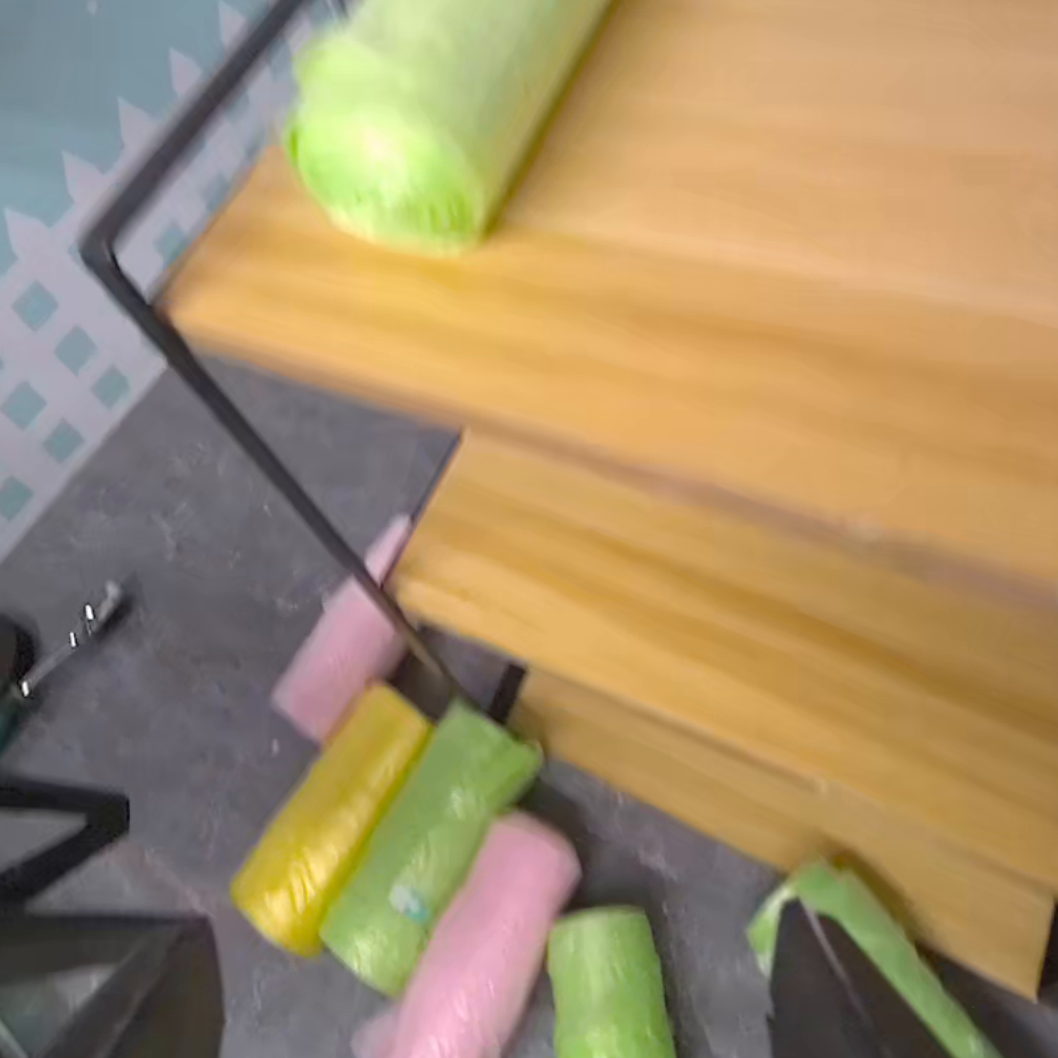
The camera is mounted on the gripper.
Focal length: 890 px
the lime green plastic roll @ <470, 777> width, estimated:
5 cm
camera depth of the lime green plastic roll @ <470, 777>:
47 cm
